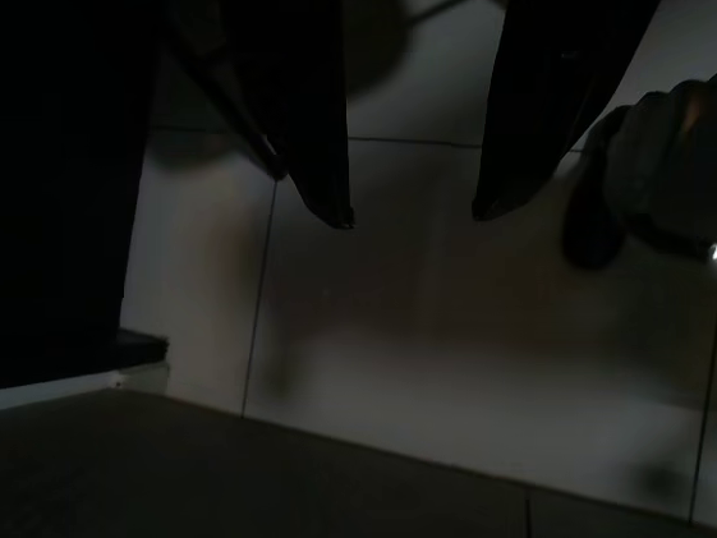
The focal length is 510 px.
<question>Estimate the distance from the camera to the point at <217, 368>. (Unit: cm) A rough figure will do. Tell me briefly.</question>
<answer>About 73 centimeters from the camera.</answer>
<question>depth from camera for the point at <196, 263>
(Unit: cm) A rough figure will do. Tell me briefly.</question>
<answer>It's roughly 76 centimeters from the lens.</answer>
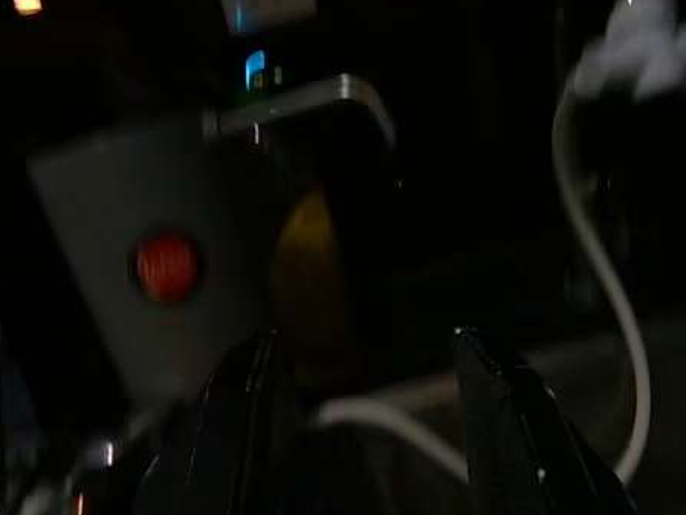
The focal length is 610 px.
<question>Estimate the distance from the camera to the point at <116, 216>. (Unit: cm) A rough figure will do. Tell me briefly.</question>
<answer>About 34 centimeters from the camera.</answer>
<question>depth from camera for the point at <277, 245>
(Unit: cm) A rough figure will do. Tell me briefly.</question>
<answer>It's roughly 50 centimeters from the lens.</answer>
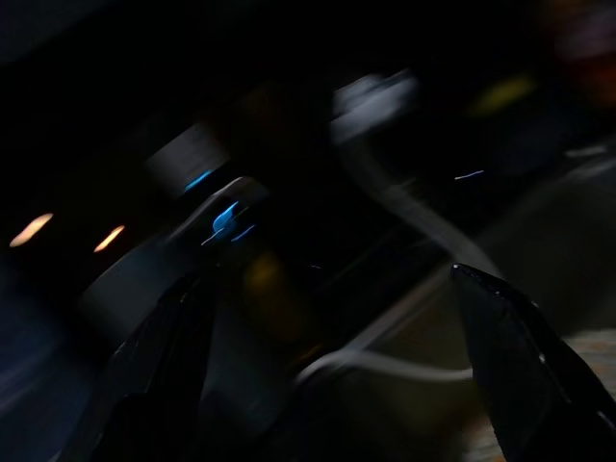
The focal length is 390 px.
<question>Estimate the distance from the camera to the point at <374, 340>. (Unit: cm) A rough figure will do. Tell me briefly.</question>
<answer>About 48 centimeters from the camera.</answer>
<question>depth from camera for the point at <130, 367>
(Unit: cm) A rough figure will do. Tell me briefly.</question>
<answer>It's roughly 7 centimeters from the lens.</answer>
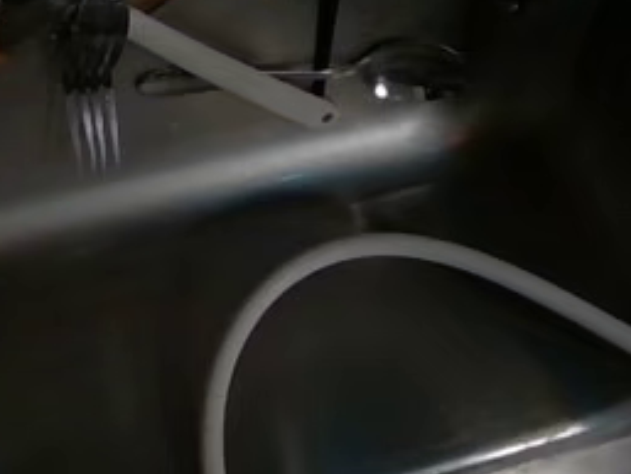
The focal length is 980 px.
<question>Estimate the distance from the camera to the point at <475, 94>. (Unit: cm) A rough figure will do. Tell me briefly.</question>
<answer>About 51 centimeters from the camera.</answer>
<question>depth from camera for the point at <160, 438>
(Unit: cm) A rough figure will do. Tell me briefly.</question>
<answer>It's roughly 43 centimeters from the lens.</answer>
